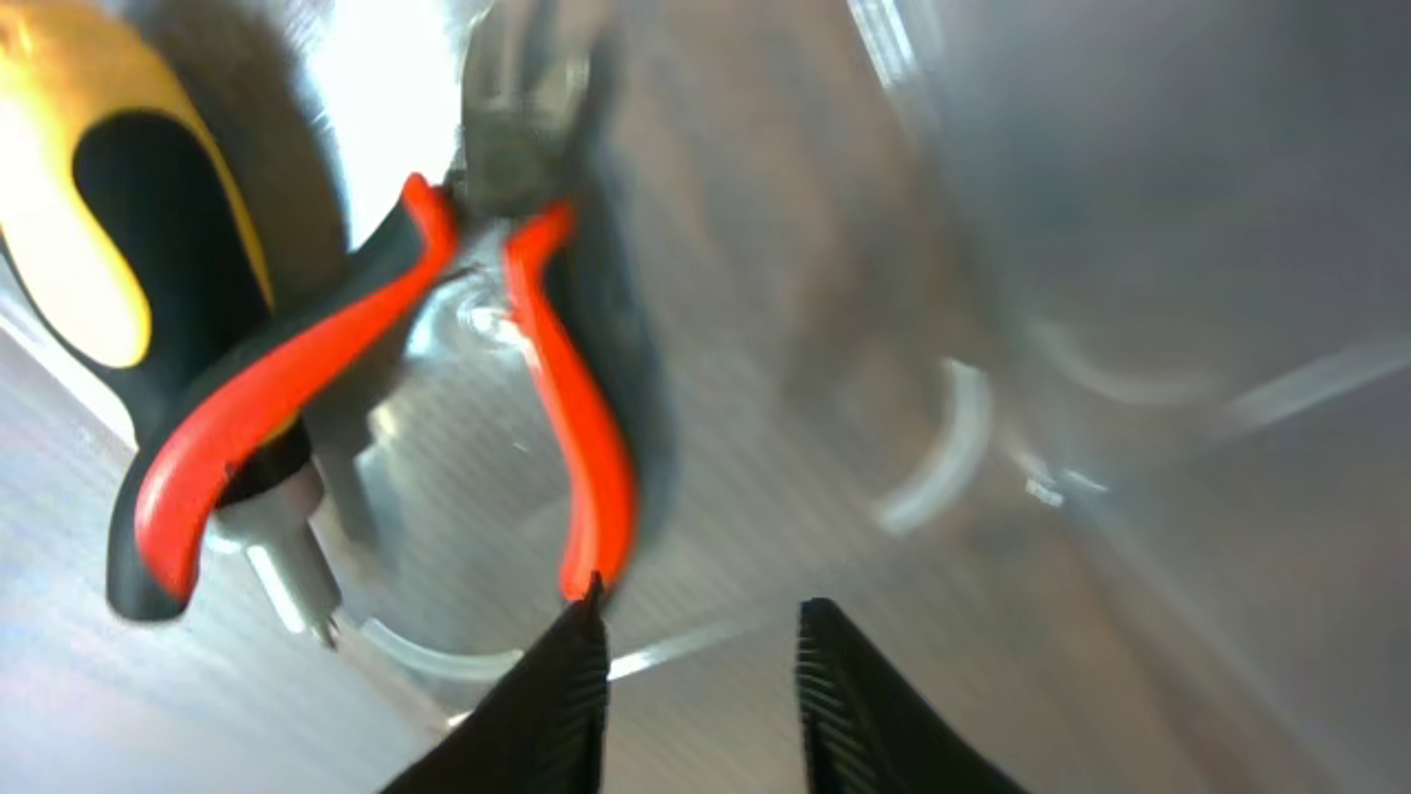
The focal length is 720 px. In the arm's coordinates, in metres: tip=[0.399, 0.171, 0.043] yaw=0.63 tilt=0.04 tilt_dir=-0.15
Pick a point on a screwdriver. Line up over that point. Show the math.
Screwdriver: at (128, 245)
Spot straight below the gripper: (692, 446)
Gap right in the picture ~ -0.078 m
Gap up in the picture ~ 0.049 m
Picture right, in the arm's axes = (cos(yaw), sin(yaw)) = (cos(0.63), sin(0.63)) = (0.808, 0.589)
Picture up, in the arm's axes = (-sin(yaw), cos(yaw)) = (-0.589, 0.808)
Move = gap right * picture right + gap up * picture up = -0.078 * (0.808, 0.589) + 0.049 * (-0.589, 0.808) = (-0.092, -0.006) m
Goal = tip + move = (0.399, 0.171) + (-0.092, -0.006) = (0.307, 0.165) m
Distance to move = sqrt((-0.092)**2 + (-0.006)**2) = 0.092 m
Lined up before the move (within 0.02 m)? 0.092 >= 0.02, so no
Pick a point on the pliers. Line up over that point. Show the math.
Pliers: at (525, 113)
Spot straight below the gripper: (692, 446)
Gap right in the picture ~ -0.027 m
Gap up in the picture ~ 0.063 m
Picture right, in the arm's axes = (cos(yaw), sin(yaw)) = (cos(0.63), sin(0.63)) = (0.808, 0.589)
Picture up, in the arm's axes = (-sin(yaw), cos(yaw)) = (-0.589, 0.808)
Move = gap right * picture right + gap up * picture up = -0.027 * (0.808, 0.589) + 0.063 * (-0.589, 0.808) = (-0.059, 0.035) m
Goal = tip + move = (0.399, 0.171) + (-0.059, 0.035) = (0.340, 0.206) m
Distance to move = sqrt((-0.059)**2 + 0.035**2) = 0.069 m
Lined up before the move (within 0.02 m)? 0.069 >= 0.02, so no
